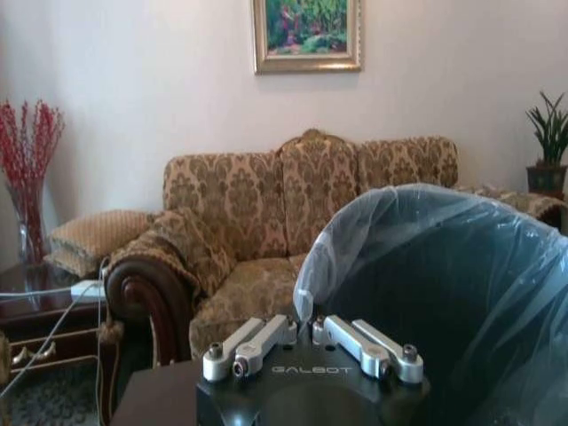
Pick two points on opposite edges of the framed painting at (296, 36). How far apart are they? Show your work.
Real size ≈ 78.8 cm
Opposite edges: (254, 36), (360, 36)
Apparent size = 360 - 254 = 106 px
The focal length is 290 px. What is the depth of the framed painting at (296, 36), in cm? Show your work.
Depth = focal length · real size / apparent size = 290 · 78.8 / 106 = 215.6 cm
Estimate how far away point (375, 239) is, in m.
0.264
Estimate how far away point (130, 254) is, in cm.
121.1
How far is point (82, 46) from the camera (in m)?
1.864
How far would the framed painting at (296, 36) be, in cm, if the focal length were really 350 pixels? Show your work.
Depth = focal length · real size / apparent size = 350 · 78.8 / 106 = 260.2 cm
